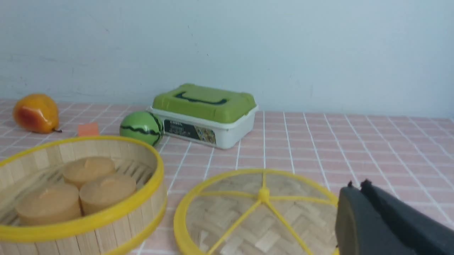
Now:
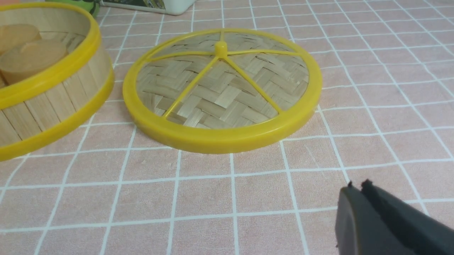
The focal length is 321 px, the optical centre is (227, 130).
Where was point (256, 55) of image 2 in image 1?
[294, 201]
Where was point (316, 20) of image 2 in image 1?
[348, 166]
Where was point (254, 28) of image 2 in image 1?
[292, 170]
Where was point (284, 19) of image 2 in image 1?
[320, 164]
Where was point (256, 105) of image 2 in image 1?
[293, 253]
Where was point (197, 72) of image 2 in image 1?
[241, 213]
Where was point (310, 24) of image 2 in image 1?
[343, 171]
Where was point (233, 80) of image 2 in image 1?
[273, 225]
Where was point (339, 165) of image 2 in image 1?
out of view
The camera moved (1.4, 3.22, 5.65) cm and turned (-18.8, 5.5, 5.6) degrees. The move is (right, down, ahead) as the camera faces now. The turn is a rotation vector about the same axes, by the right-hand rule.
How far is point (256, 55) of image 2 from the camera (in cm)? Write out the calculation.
In image 1: (294, 201)
Lens distortion: small
With the camera's turn undone = (294, 201) rotated by (18.8, -5.5, -5.6) degrees = (263, 89)
Shift in y = 89 - 55 = 34 px
Pixels from centre = 89 - 130 = -41 px
Depth = (focal length * move down - pixels from centre * move ahead) / shift = (321 * 3.22 - (-41) * 5.65) / 34 = (1033.62 - (-231.65)) / 34 = 1265.27 / 34 = 37.2 cm
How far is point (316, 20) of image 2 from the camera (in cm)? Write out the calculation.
In image 1: (348, 166)
Lens distortion: small
With the camera's turn undone = (348, 166) rotated by (18.8, -5.5, -5.6) degrees = (314, 49)
Shift in y = 49 - 20 = 29 px
Pixels from centre = 49 - 130 = -81 px
Depth = (focal length * move down - pixels from centre * move ahead) / shift = (321 * 3.22 - (-81) * 5.65) / 29 = (1033.62 - (-457.65)) / 29 = 1491.27 / 29 = 51.4 cm
